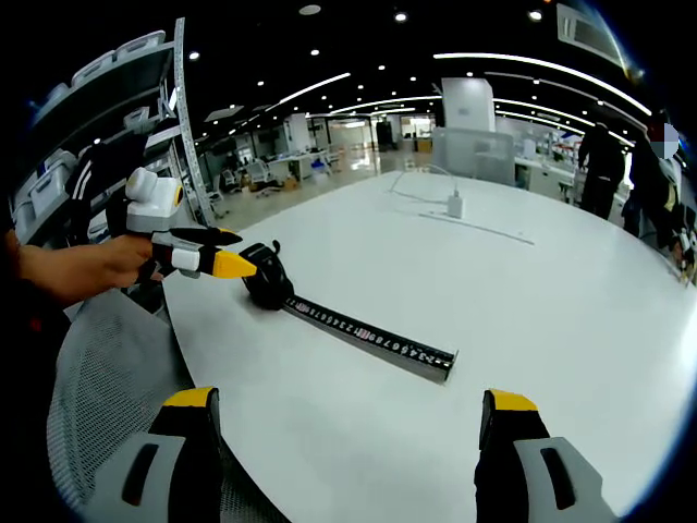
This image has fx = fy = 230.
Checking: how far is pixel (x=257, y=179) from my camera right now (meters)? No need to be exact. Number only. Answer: 4.24
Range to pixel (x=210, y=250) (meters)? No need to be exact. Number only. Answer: 0.22
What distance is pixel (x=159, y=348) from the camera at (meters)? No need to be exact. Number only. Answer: 0.24
